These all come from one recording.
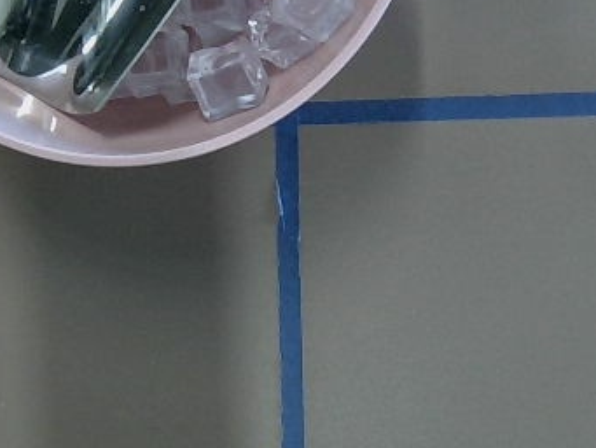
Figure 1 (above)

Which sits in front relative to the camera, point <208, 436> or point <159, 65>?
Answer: That would be point <159, 65>.
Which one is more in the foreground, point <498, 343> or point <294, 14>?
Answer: Point <294, 14> is closer to the camera.
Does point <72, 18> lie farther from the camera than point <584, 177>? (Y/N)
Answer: N
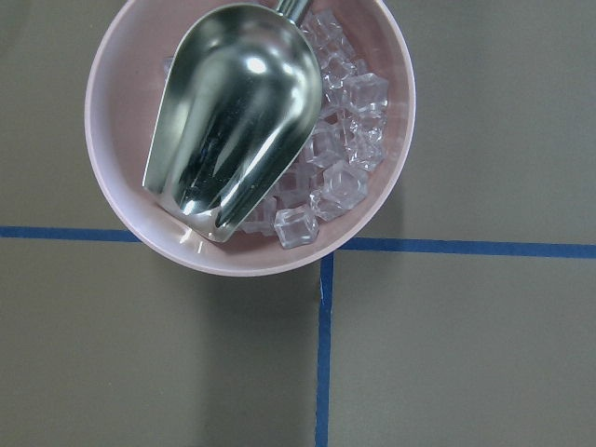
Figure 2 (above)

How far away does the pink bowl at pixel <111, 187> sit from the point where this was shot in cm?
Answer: Roughly 26.9 centimeters from the viewpoint.
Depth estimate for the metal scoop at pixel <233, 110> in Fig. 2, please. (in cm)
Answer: About 26.6 centimeters from the camera.
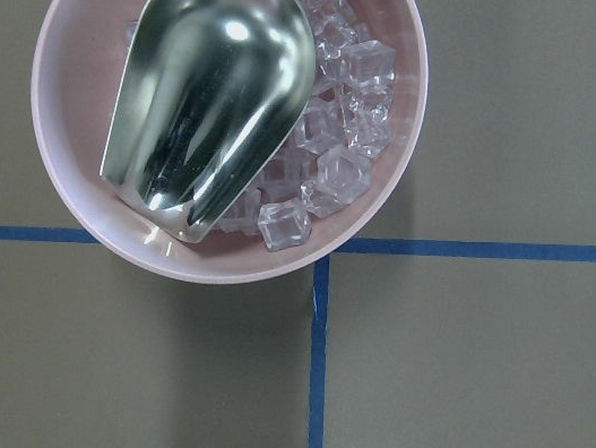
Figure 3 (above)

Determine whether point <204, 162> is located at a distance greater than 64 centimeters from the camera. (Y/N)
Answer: N
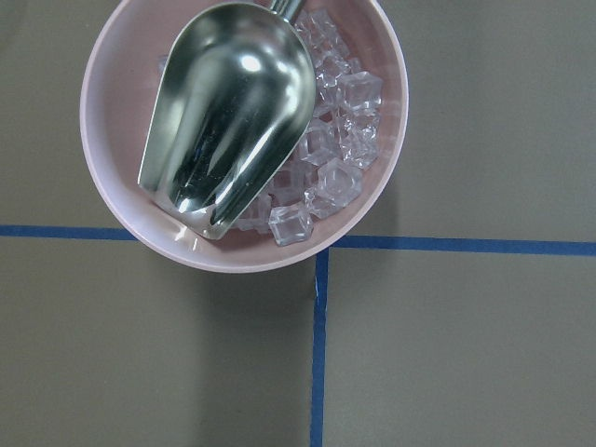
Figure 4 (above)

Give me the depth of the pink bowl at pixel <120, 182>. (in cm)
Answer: Maybe 28.2 centimeters.
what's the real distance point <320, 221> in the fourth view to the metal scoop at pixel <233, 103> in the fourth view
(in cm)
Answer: The distance is about 9.7 centimeters.
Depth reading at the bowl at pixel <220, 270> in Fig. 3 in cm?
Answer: Maybe 27.0 centimeters.
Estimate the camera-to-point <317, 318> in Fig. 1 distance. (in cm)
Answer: Somewhere near 35.7 centimeters.
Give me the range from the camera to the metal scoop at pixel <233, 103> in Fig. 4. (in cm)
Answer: Estimated at 26.6 centimeters.
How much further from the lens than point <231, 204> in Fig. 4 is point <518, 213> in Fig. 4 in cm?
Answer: Point <518, 213> in Fig. 4 is 4.6 centimeters farther back.
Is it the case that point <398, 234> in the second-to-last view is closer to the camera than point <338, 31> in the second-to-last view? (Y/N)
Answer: N
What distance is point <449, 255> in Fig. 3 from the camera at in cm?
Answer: 33.5 centimeters, roughly.
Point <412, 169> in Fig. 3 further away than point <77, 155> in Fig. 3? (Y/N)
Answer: Y
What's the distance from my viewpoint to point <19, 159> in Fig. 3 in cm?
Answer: I'd say 37.2 centimeters.
